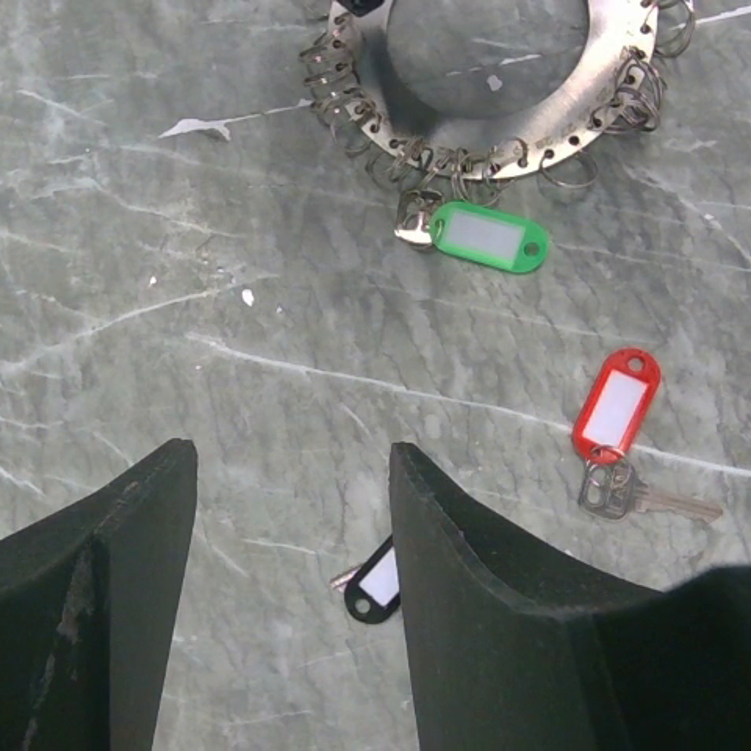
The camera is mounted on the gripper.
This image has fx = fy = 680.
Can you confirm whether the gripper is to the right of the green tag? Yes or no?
no
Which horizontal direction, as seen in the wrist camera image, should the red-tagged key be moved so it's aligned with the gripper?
left
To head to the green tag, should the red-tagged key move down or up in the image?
up
